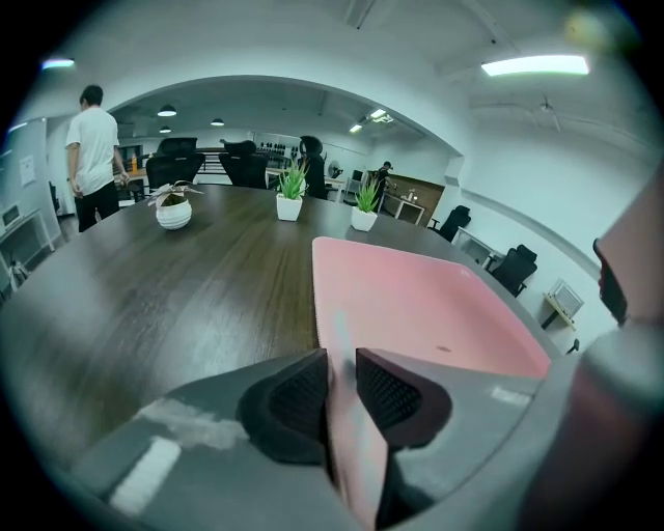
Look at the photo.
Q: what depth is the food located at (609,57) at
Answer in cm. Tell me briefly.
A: I don't see any food in this image.
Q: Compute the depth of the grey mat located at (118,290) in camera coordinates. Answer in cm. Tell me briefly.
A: This photo doesn't show any grey mat.
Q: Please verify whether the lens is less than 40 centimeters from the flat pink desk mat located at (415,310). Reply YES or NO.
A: YES
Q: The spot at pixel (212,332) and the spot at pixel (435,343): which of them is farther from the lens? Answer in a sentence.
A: Checking the spot at pixel (212,332) against the spot at pixel (435,343), the farther from the camera turns out to be the spot at pixel (435,343).
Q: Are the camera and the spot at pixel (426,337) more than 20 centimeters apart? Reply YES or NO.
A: NO
